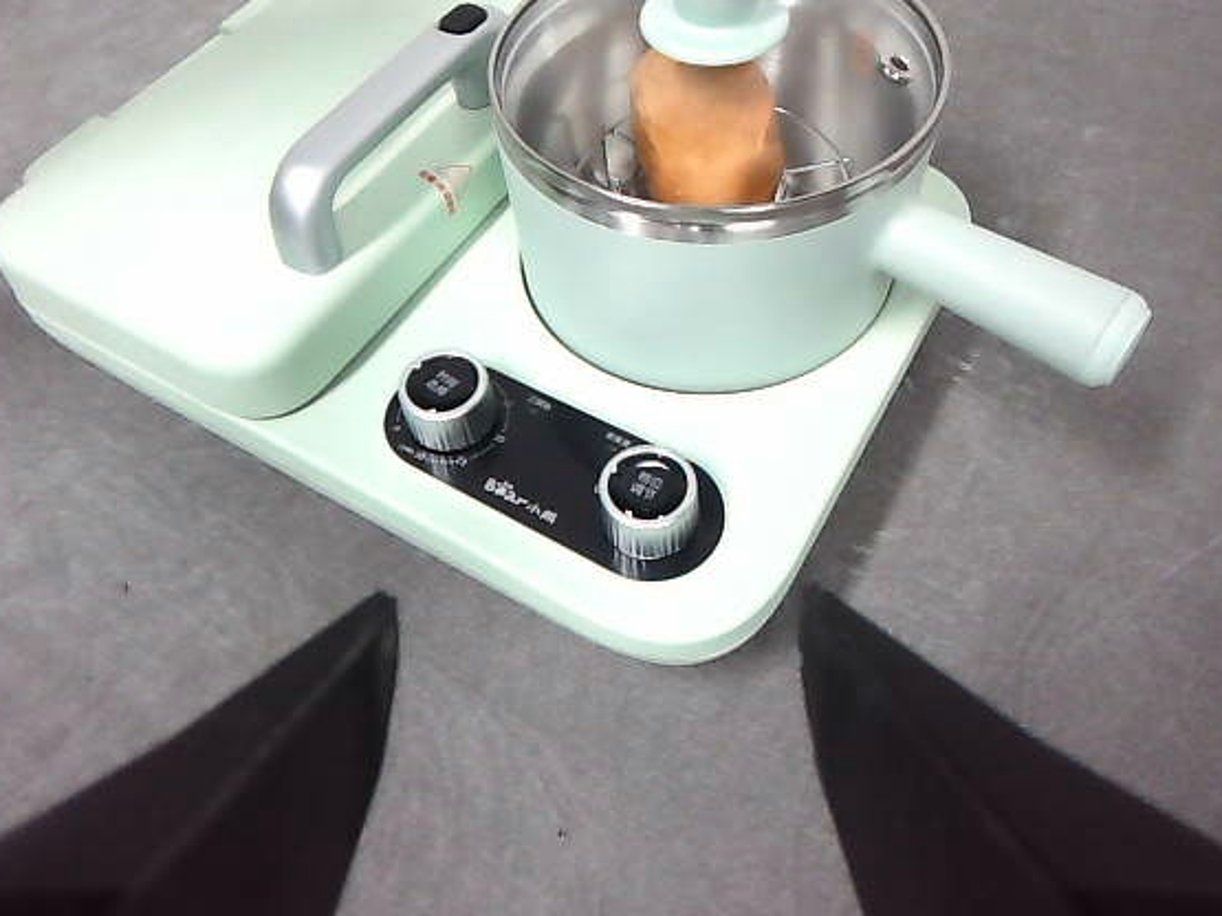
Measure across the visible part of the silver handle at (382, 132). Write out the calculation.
Physical size: about 13.2 cm
Opposite edges: (275, 246), (496, 12)
Size in pixels = sqrt((496 - 275)^2 + (246 - 12)^2) = 322 px
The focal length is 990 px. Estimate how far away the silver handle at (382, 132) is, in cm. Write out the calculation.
Depth = focal length * physical size / size in pixels = 990 * 13.2 / 322 = 40.6 cm
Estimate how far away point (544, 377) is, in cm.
38.1
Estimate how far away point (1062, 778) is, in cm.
7.8
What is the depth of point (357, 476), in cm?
35.9
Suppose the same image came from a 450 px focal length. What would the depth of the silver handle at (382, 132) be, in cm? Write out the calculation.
Depth = focal length * physical size / size in pixels = 450 * 13.2 / 322 = 18.4 cm
